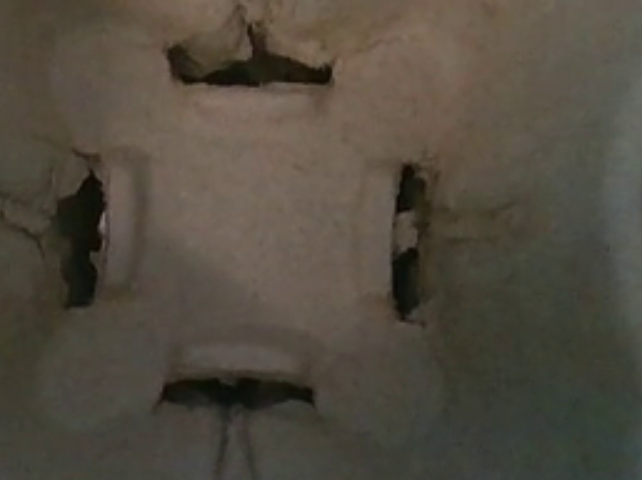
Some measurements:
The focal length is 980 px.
Quick one: the spot at pixel (x=196, y=188) or the spot at pixel (x=620, y=116), which is farther out from the camera?
The spot at pixel (x=196, y=188)
What distance is the spot at pixel (x=23, y=326) from the camera at?
12.3 centimetres
Can you tell how far the spot at pixel (x=618, y=158) is from the camera?
10.5 centimetres
What's the depth to the spot at pixel (x=585, y=356)?
10.9 centimetres
What's the depth of the spot at pixel (x=563, y=143) in this frame?
11.4 centimetres
